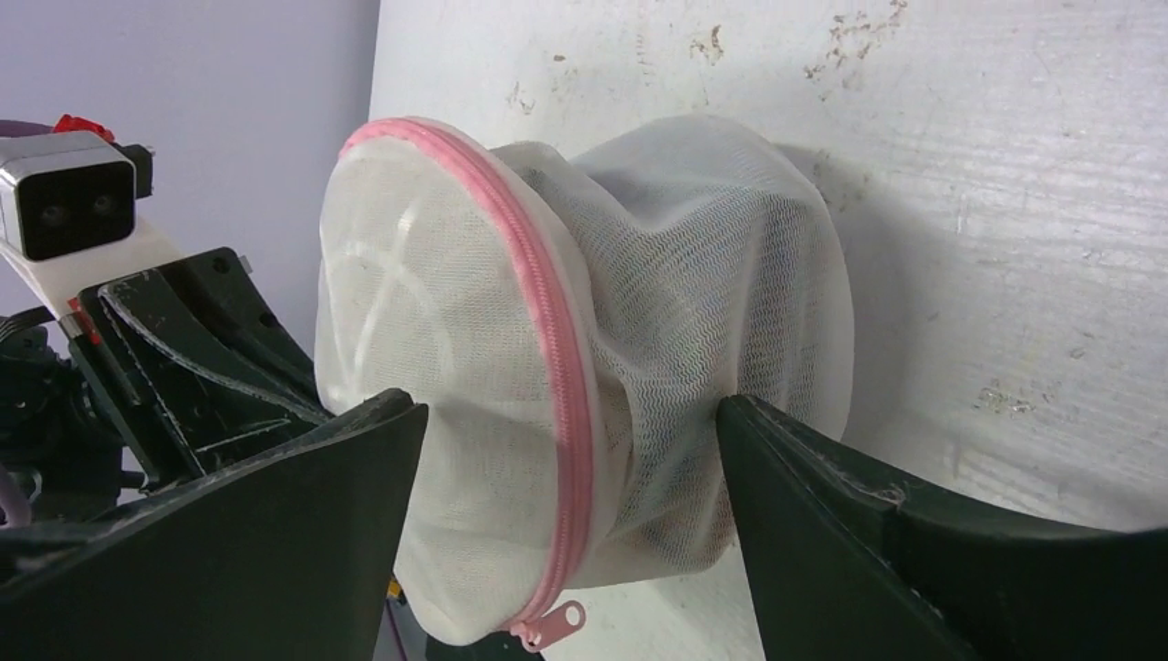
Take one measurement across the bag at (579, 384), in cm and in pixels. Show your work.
Actual size ≈ 16.9 cm
Opposite edges: (318, 385), (850, 383)
Apparent size = √((850 − 318)² + (385 − 383)²) = 532 px
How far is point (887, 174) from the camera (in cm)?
19.4
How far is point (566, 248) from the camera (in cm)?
13.9
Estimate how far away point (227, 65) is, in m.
0.620
